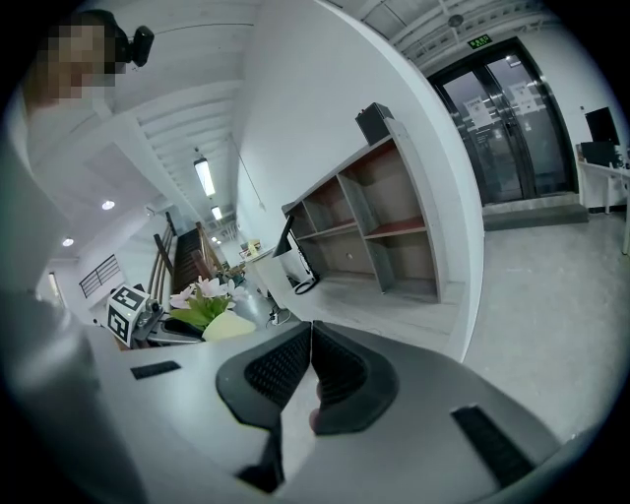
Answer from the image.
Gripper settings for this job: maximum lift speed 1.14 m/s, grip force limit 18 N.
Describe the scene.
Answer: This is a wide fisheye view of a bright indoor space with white walls and ceiling lights. An open shelf unit stands against a wall in the middle, with flowers to its left and dark double doors to the right. A black two-jawed gripper is in the foreground.
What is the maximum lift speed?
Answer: The maximum lift speed is 1.14 m/s.
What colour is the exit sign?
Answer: The sign above the doors is green.
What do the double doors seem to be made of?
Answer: Glass panels with dark frames.
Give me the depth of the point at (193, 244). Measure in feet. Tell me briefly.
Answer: Measured from the camera, the point at (193, 244) is 10.8 ft away.
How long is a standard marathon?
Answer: About 42.2 kilometres.
